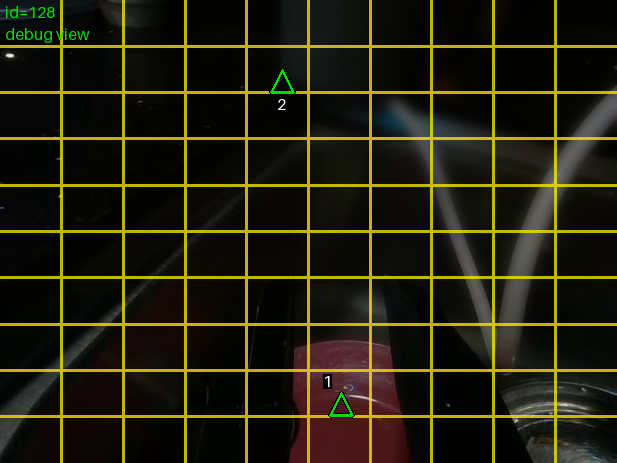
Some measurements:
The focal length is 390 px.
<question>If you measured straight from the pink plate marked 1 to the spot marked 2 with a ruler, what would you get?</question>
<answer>0.264 m</answer>
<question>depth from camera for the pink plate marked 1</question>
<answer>0.273 m</answer>
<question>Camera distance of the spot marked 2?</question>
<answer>0.335 m</answer>
